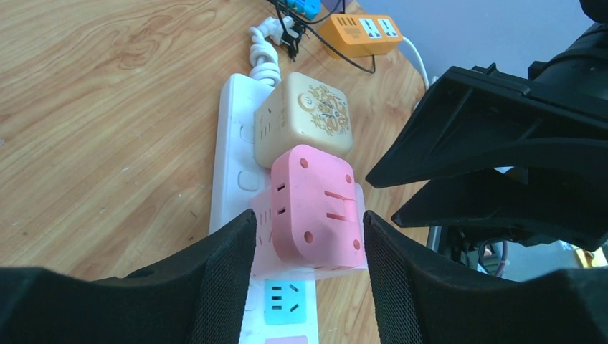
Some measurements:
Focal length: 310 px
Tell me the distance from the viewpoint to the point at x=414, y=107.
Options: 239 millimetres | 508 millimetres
508 millimetres

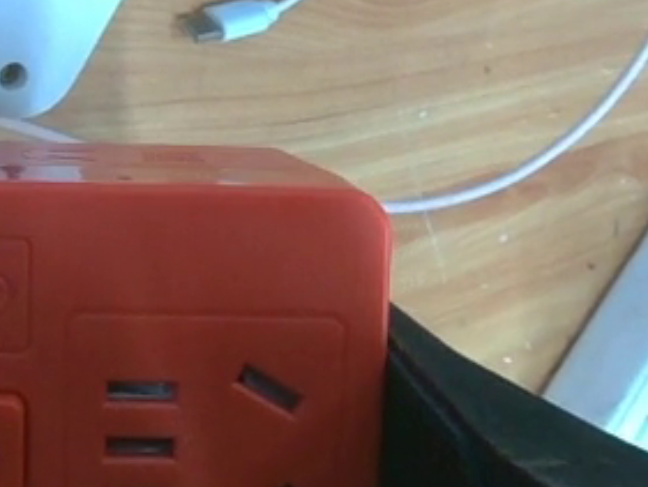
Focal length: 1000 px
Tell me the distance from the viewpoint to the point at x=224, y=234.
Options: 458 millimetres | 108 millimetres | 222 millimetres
108 millimetres

